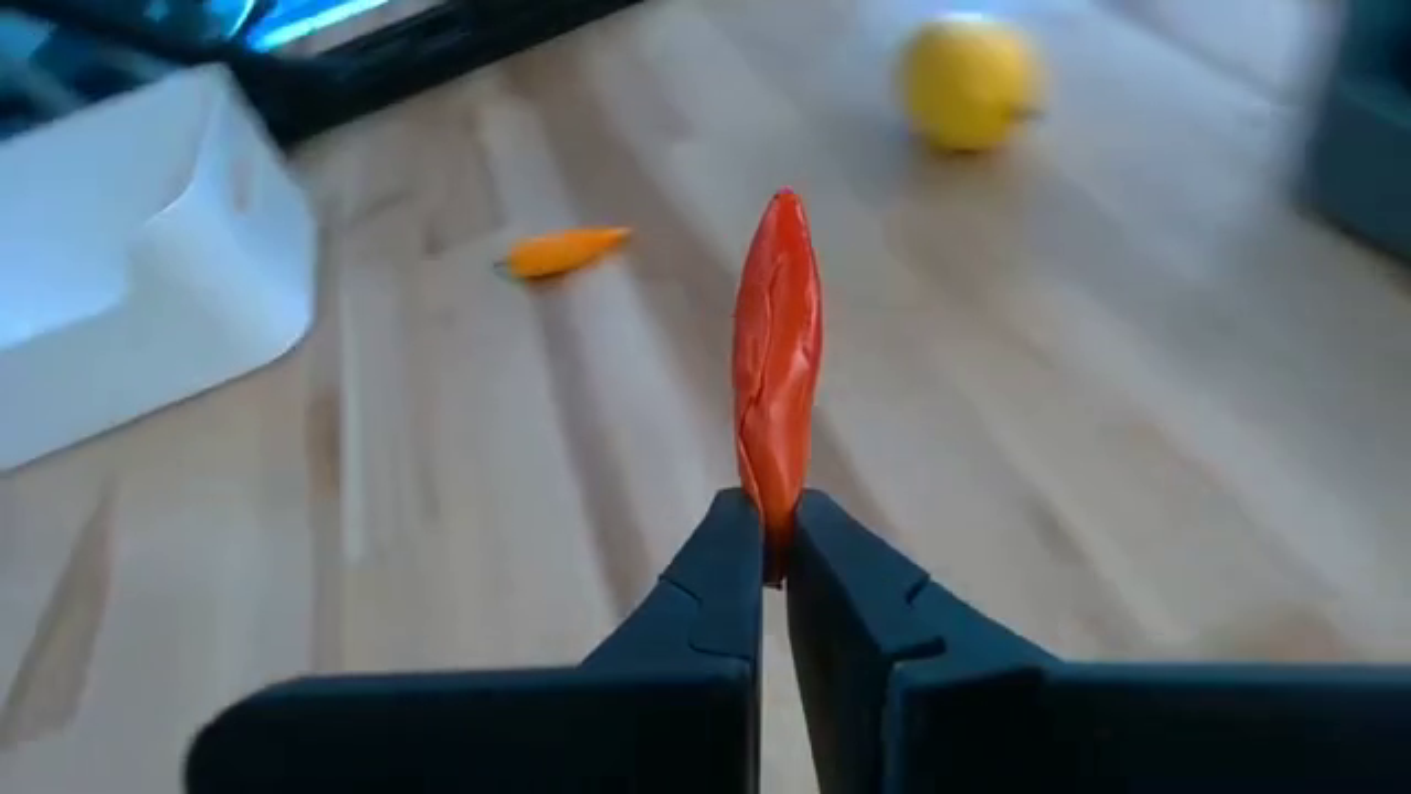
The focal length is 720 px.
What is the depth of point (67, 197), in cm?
35.8
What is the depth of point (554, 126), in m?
0.398
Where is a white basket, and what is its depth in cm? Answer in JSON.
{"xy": [159, 234], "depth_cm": 26.5}
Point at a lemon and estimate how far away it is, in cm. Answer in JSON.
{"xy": [966, 76], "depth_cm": 28.0}
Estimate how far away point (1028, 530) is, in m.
0.204
